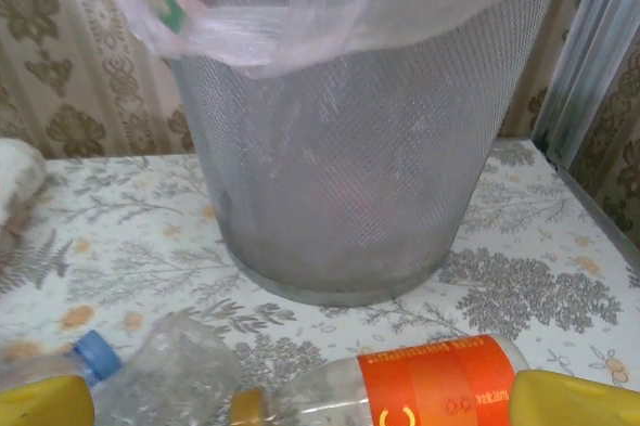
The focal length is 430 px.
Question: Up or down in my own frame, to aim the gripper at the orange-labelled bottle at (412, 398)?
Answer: down

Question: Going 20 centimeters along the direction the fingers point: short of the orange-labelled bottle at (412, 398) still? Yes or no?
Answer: no

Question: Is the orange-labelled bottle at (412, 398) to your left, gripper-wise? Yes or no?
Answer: no

